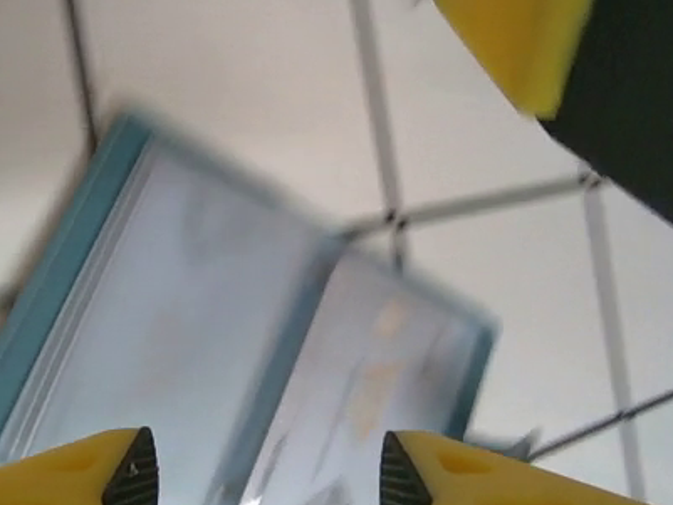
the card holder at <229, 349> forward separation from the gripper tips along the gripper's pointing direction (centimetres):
10
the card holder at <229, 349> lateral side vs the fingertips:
left
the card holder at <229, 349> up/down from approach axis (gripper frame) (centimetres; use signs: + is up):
-6
